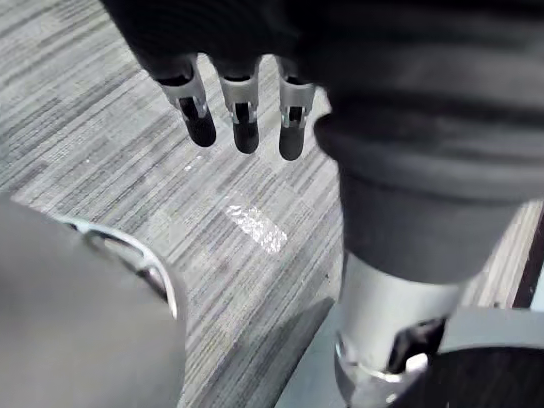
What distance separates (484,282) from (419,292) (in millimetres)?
871

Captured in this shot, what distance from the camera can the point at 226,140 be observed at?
0.600m

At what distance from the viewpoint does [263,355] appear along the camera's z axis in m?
0.506

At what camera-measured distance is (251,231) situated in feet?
1.847

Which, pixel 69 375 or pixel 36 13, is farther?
pixel 36 13

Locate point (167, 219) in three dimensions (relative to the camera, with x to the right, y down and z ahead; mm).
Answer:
(-176, 27, 510)

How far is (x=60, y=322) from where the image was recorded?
14.5 cm

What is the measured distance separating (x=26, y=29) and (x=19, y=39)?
24mm

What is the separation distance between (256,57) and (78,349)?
0.507ft

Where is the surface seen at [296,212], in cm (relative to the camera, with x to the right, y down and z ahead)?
(4.9, 1.8, 61.3)

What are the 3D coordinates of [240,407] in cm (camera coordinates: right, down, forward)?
(-5.0, 32.4, 47.0)

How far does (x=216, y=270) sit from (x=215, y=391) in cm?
18.7

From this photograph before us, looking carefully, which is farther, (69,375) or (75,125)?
(75,125)

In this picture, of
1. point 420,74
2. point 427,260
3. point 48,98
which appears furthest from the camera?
point 48,98

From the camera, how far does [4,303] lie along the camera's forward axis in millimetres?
129

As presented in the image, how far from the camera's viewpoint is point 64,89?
0.511 metres

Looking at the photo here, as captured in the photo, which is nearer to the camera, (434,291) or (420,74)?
(420,74)

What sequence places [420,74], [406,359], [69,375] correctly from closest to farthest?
[420,74] < [406,359] < [69,375]

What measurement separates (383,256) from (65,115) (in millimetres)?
580

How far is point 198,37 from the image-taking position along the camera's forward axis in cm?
6.8

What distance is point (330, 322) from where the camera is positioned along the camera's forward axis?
0.566 meters

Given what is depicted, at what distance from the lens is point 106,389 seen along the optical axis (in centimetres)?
14.8

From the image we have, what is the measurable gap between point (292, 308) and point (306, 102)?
45.5cm
